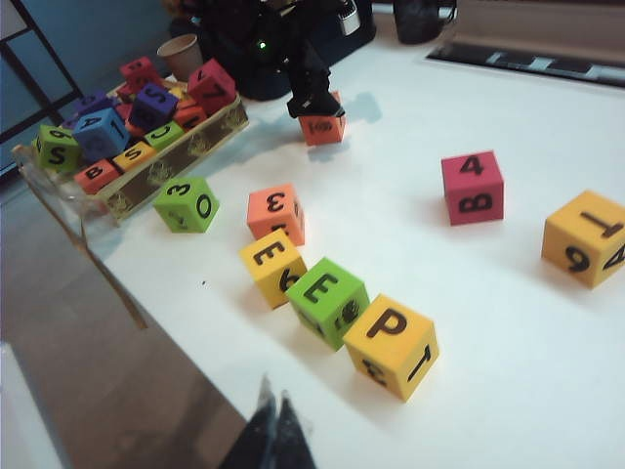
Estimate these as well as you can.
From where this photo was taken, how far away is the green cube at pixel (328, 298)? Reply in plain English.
The range from the camera to the green cube at pixel (328, 298) is 0.37 m.
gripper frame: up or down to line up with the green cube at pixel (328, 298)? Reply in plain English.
For pointing at the green cube at pixel (328, 298), the required vertical shift in the gripper's frame is down.
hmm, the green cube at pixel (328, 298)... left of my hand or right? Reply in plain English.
With respect to the fingers, the green cube at pixel (328, 298) is located on the right.
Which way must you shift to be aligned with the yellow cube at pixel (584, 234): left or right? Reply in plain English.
The side of the gripper that the yellow cube at pixel (584, 234) is on is the right.
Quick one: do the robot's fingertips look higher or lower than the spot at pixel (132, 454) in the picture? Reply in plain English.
In the picture, the robot's fingertips appear higher than the spot at pixel (132, 454).
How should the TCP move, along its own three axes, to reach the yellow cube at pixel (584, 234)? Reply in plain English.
Measured from the fingertips in the gripper's frame, the yellow cube at pixel (584, 234) lies 0.21 m right, 0.10 m down and 0.24 m forward.
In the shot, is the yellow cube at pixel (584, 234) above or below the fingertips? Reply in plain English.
In the shot, the yellow cube at pixel (584, 234) is above the fingertips.
